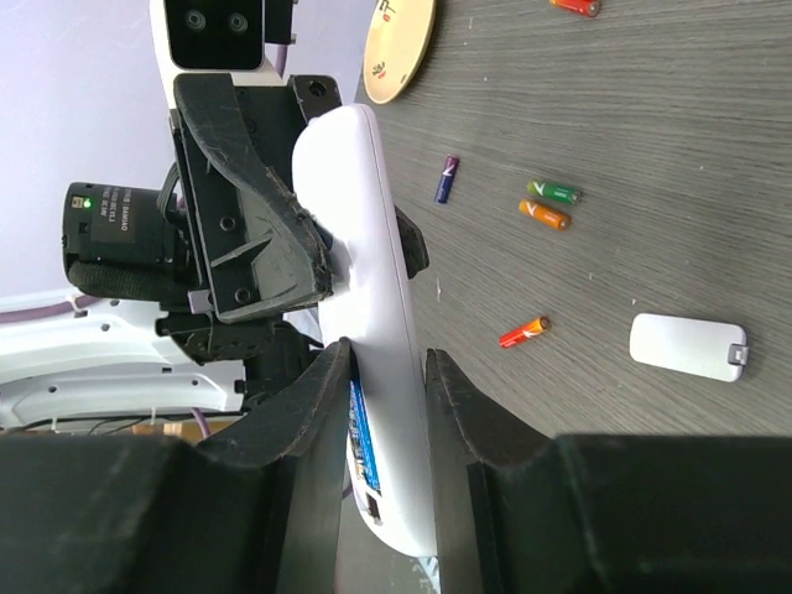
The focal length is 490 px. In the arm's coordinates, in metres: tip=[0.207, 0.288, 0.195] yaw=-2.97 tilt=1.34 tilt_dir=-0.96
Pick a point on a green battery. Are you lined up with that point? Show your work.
Green battery: at (553, 191)
Spot straight below the gripper: (704, 371)
Gap right in the picture ≈ -0.078 m
Gap up in the picture ≈ 0.121 m
Picture right, in the arm's axes = (cos(yaw), sin(yaw)) = (cos(-2.97), sin(-2.97)) = (-0.985, -0.171)
Picture up, in the arm's axes = (-sin(yaw), cos(yaw)) = (0.171, -0.985)
Move = gap right × picture right + gap up × picture up = -0.078 × (-0.985, -0.171) + 0.121 × (0.171, -0.985) = (0.098, -0.106) m
Goal = tip + move = (0.207, 0.288) + (0.098, -0.106) = (0.305, 0.182) m
Distance to move = √(0.098² + (-0.106)²) = 0.144 m
Lined up (within 0.02 m)? 0.144 ≥ 0.02, so no
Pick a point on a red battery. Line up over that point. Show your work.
Red battery: at (540, 324)
Spot straight below the gripper: (704, 371)
Gap right in the picture ≈ -0.100 m
Gap up in the picture ≈ 0.036 m
Picture right, in the arm's axes = (cos(yaw), sin(yaw)) = (cos(-2.97), sin(-2.97)) = (-0.985, -0.171)
Picture up, in the arm's axes = (-sin(yaw), cos(yaw)) = (0.171, -0.985)
Move = gap right × picture right + gap up × picture up = -0.100 × (-0.985, -0.171) + 0.036 × (0.171, -0.985) = (0.105, -0.018) m
Goal = tip + move = (0.207, 0.288) + (0.105, -0.018) = (0.312, 0.270) m
Distance to move = √(0.105² + (-0.018)²) = 0.107 m
Lined up before moving (within 0.02 m)? 0.107 ≥ 0.02, so no
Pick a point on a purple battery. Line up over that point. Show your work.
Purple battery: at (452, 161)
Spot straight below the gripper: (704, 371)
Gap right in the picture ≈ -0.191 m
Gap up in the picture ≈ 0.193 m
Picture right, in the arm's axes = (cos(yaw), sin(yaw)) = (cos(-2.97), sin(-2.97)) = (-0.985, -0.171)
Picture up, in the arm's axes = (-sin(yaw), cos(yaw)) = (0.171, -0.985)
Move = gap right × picture right + gap up × picture up = -0.191 × (-0.985, -0.171) + 0.193 × (0.171, -0.985) = (0.221, -0.157) m
Goal = tip + move = (0.207, 0.288) + (0.221, -0.157) = (0.428, 0.131) m
Distance to move = √(0.221² + (-0.157)²) = 0.271 m
Lined up before moving (within 0.02 m)? 0.271 ≥ 0.02, so no
